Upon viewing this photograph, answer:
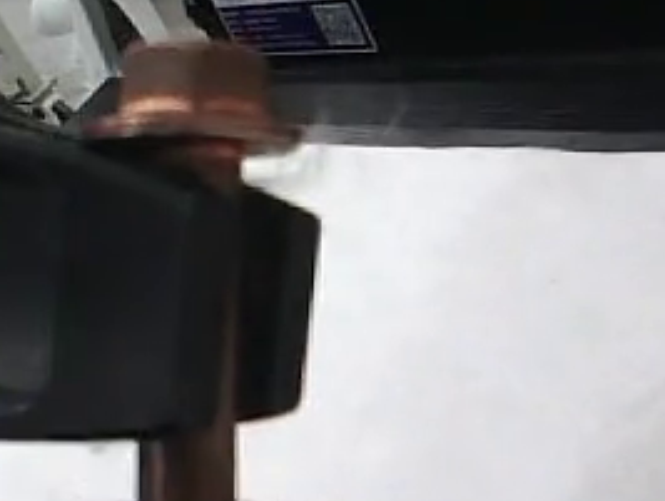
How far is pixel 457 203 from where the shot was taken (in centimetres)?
55.0

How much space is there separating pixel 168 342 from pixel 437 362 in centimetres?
37.6

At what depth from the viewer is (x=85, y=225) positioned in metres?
0.110

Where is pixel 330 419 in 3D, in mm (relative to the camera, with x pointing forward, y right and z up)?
(479, -1, -67)

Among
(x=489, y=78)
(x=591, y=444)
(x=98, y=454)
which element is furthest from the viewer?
(x=489, y=78)

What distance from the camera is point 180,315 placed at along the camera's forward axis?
10.8cm

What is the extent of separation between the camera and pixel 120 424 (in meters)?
0.110

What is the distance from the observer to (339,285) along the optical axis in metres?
0.541

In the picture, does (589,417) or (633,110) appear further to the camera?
(633,110)

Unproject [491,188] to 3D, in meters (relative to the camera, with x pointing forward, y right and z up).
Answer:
(0.547, 0.069, 0.027)

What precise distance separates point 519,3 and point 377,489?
0.285 m

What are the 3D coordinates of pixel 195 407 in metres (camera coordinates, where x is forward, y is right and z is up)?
(0.109, -0.012, -0.014)

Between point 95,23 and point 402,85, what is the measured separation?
2.839 ft

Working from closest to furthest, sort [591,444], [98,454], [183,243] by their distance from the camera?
[183,243] < [591,444] < [98,454]

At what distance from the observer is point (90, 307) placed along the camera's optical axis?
0.363 feet

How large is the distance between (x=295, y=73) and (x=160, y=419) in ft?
2.008

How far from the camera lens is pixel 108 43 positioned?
1446 millimetres

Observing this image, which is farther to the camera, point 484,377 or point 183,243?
point 484,377

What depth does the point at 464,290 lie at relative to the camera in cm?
50.5

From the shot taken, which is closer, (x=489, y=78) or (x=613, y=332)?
(x=613, y=332)

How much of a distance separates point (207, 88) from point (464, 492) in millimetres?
336

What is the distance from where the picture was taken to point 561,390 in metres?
0.445

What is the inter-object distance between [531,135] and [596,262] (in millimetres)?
98
